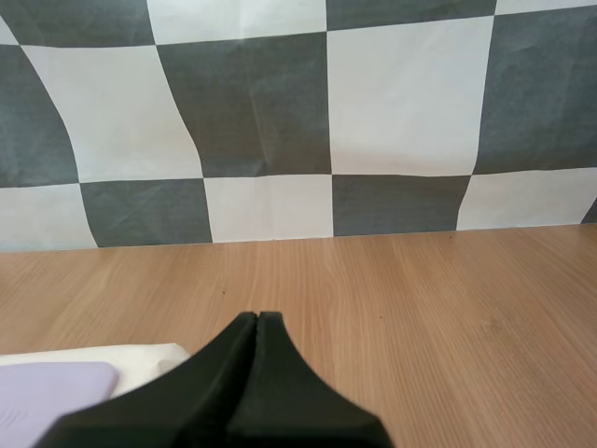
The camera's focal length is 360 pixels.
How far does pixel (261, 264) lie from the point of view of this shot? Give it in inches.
14.2 in
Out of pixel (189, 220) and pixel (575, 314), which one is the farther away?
Pixel (189, 220)
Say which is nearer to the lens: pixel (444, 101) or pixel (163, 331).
Pixel (163, 331)
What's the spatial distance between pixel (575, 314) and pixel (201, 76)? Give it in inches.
15.4 in
